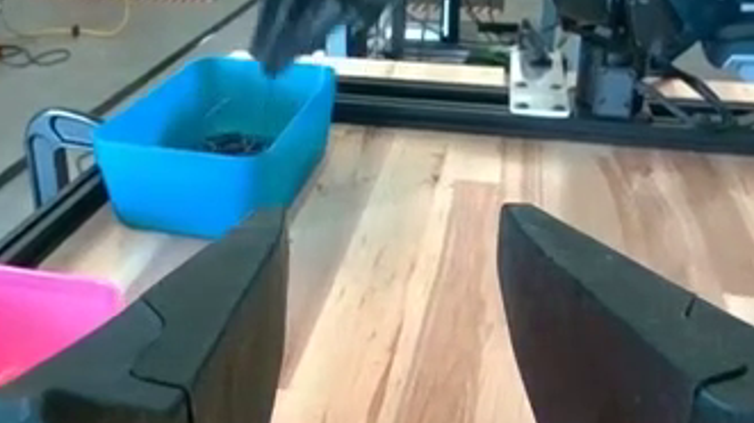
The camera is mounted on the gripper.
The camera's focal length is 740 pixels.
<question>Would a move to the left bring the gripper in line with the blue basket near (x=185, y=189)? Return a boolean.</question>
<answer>True</answer>
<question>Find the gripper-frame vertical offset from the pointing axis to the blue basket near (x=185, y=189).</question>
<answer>Down by 15.2 centimetres.</answer>
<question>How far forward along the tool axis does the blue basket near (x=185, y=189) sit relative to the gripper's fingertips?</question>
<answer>33.0 centimetres.</answer>
